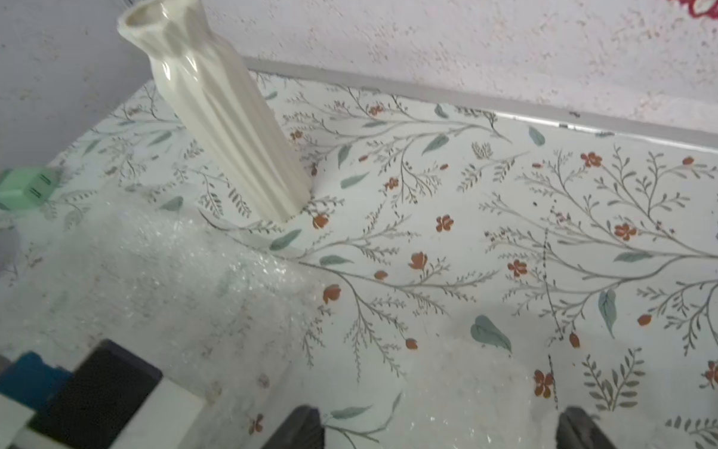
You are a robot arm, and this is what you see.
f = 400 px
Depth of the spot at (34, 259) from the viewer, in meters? 0.475
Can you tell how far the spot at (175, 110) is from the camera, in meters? 0.312
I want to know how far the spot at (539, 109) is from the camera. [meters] 0.397
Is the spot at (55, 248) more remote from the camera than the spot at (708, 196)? yep
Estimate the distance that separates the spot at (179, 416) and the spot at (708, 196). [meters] 0.378
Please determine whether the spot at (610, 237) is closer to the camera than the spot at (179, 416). nope
